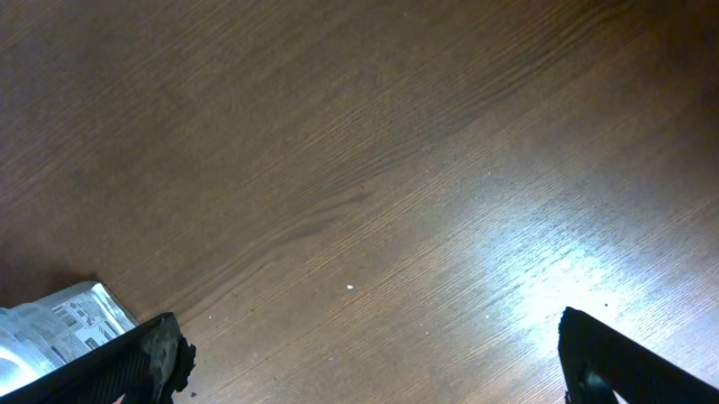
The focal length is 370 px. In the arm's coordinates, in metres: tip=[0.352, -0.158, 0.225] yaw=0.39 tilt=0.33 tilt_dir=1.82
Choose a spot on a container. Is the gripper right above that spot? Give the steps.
Container: at (53, 329)
Spot straight below the gripper: (344, 213)
Error right in the image ~ -0.204 m
Error up in the image ~ -0.074 m
Image right, in the arm's axes = (cos(yaw), sin(yaw)) = (cos(0.39), sin(0.39)) = (0.925, 0.380)
Image up, in the arm's axes = (-sin(yaw), cos(yaw)) = (-0.380, 0.925)
Move = error right * image right + error up * image up = -0.204 * (0.925, 0.380) + (-0.074) * (-0.380, 0.925) = (-0.161, -0.146) m
Goal = tip + move = (0.352, -0.158) + (-0.161, -0.146) = (0.191, -0.304) m
Distance to move = sqrt((-0.161)**2 + (-0.146)**2) = 0.217 m
Lined up (within 0.02 m)? 0.217 >= 0.02, so no
